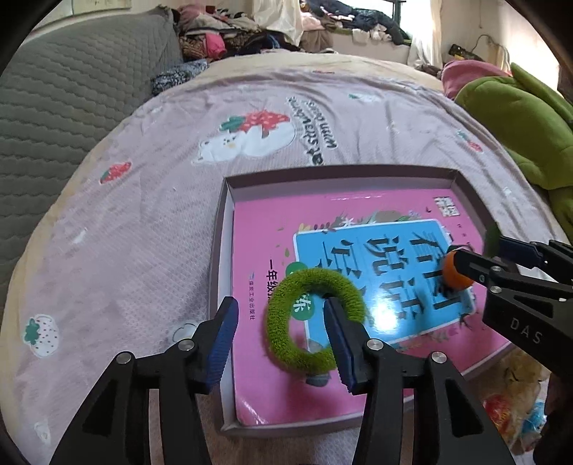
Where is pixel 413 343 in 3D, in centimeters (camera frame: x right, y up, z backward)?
(10.4, -7.8, -14.2)

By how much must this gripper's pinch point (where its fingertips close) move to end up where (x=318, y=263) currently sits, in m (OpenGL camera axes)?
(0.031, 0.019, -0.058)

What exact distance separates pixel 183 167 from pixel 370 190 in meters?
0.245

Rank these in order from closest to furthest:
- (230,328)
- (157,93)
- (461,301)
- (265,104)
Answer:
(230,328) → (461,301) → (265,104) → (157,93)

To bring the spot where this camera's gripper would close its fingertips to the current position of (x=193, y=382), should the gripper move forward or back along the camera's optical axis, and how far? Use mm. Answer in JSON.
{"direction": "back", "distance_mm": 67}

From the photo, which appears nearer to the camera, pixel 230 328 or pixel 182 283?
pixel 230 328

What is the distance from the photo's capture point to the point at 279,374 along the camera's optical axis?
140 millimetres

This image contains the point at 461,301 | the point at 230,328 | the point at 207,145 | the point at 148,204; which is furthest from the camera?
the point at 207,145

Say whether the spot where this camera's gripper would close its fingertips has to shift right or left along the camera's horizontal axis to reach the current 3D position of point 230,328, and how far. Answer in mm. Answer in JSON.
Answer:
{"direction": "left", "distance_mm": 26}

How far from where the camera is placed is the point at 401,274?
0.176 m

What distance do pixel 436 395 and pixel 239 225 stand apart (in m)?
0.204

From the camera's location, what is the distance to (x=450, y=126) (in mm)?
333

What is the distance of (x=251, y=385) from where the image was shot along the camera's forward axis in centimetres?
13.6

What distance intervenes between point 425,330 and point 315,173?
186 millimetres

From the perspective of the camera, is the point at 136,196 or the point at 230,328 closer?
the point at 230,328

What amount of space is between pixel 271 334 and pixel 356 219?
5.39 inches

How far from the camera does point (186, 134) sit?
328 mm

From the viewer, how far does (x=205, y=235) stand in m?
0.207

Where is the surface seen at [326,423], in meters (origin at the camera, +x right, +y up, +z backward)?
(0.027, -0.113, -0.105)

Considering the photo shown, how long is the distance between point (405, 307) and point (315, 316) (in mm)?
77

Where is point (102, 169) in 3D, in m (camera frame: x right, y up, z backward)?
(-0.351, 0.149, -0.305)

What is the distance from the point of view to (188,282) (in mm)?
179

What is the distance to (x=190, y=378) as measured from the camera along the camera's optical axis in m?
0.063

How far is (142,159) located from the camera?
0.302m

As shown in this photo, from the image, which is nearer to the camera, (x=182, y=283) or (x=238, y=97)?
(x=182, y=283)

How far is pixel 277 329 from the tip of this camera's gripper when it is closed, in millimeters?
26

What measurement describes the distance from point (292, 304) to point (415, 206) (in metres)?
0.179
